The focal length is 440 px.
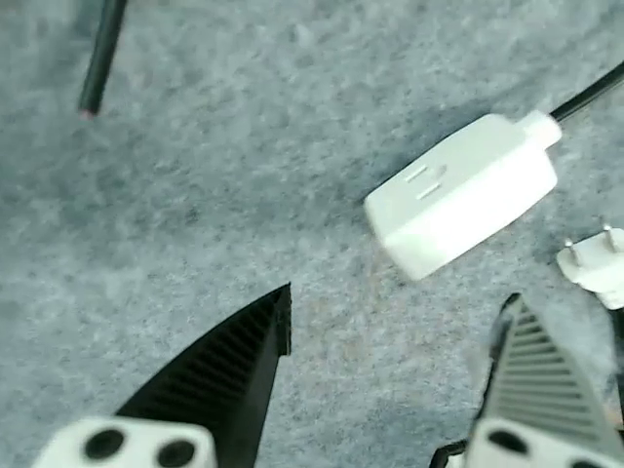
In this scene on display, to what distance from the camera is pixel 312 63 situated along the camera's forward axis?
122 millimetres

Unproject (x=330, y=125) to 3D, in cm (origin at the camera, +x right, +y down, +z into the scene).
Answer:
(0.6, -3.3, 13.1)

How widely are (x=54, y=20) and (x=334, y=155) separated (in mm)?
82

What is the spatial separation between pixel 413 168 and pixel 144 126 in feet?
0.266

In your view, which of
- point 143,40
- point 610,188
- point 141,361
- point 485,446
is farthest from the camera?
point 141,361

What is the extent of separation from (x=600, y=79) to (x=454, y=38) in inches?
1.86

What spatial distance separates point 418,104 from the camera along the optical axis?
0.428 ft

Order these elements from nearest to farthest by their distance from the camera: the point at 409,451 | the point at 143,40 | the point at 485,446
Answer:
the point at 485,446
the point at 143,40
the point at 409,451

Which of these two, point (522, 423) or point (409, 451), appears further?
point (409, 451)

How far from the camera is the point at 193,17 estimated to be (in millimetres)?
113

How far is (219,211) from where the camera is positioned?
5.66 inches

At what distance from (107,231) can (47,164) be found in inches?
1.05

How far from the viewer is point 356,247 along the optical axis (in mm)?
157

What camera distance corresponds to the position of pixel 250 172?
137 millimetres

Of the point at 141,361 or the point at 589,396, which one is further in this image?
the point at 141,361

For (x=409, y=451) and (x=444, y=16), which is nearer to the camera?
(x=444, y=16)

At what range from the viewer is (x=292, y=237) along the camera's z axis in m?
0.152

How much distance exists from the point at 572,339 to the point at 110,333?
0.195 metres

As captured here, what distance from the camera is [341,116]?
0.428 feet

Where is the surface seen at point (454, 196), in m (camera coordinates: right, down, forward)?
(0.040, -0.011, 0.124)

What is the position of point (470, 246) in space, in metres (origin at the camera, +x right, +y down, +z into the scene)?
(0.049, 0.004, 0.135)

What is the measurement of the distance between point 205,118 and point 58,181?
0.050 metres

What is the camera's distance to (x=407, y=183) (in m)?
0.135
